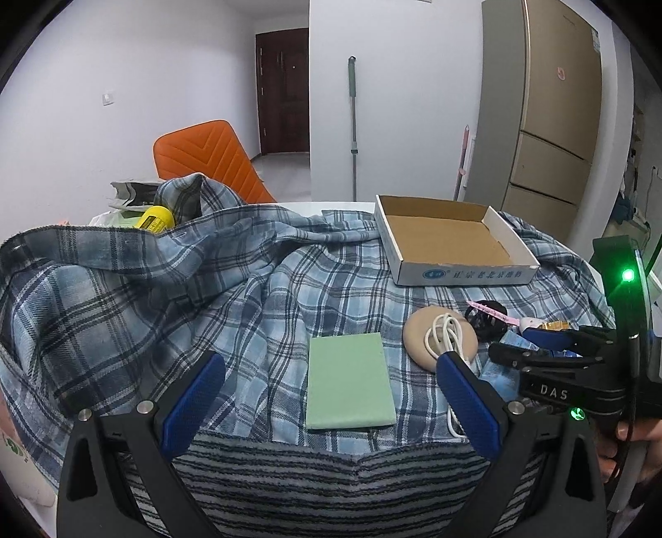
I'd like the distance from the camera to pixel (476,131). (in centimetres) 111 centimetres.
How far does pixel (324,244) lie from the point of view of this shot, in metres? 0.36 metres.
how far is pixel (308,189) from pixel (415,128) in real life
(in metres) 1.55 metres.
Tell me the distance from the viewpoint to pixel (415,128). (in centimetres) 117 centimetres.
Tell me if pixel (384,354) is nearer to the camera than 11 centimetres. Nope.
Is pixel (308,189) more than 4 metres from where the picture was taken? Nope.
